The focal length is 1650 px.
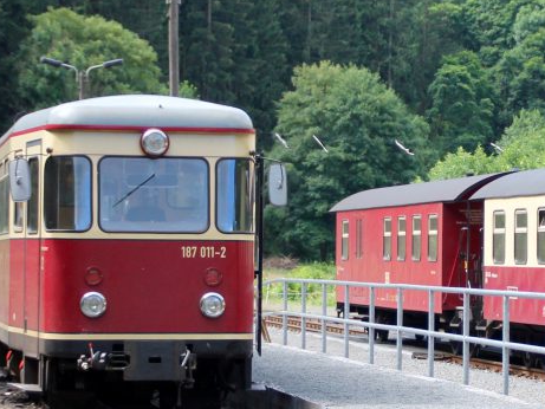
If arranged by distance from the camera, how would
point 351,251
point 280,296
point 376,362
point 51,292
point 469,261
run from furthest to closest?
1. point 280,296
2. point 351,251
3. point 469,261
4. point 376,362
5. point 51,292

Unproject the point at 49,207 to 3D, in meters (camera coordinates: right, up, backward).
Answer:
(-2.09, -0.03, -15.71)

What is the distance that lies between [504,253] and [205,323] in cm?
1271

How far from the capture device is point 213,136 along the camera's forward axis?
15747mm

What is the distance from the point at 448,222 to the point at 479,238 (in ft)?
2.13

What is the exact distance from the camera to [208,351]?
15.5 m

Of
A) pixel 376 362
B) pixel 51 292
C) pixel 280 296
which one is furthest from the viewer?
pixel 280 296

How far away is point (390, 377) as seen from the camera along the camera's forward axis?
62.0ft

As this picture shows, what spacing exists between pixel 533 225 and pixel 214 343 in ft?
37.2

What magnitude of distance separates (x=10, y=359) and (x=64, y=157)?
12.3 ft

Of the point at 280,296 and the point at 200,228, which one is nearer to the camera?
the point at 200,228

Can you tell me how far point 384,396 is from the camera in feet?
53.5

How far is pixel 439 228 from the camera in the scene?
3085 centimetres

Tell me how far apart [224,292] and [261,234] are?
102 centimetres

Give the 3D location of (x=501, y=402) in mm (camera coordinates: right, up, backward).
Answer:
(2217, -1920, -15852)

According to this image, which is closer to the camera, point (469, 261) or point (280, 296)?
point (469, 261)

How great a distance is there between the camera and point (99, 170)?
1563 cm

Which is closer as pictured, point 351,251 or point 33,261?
point 33,261

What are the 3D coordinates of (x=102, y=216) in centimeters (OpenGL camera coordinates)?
(-159, -12, -1559)

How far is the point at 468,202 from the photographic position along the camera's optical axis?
30.4 m

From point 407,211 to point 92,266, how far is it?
1816 centimetres

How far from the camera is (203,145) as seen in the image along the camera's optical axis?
51.6ft

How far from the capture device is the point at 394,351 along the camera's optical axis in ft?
89.2
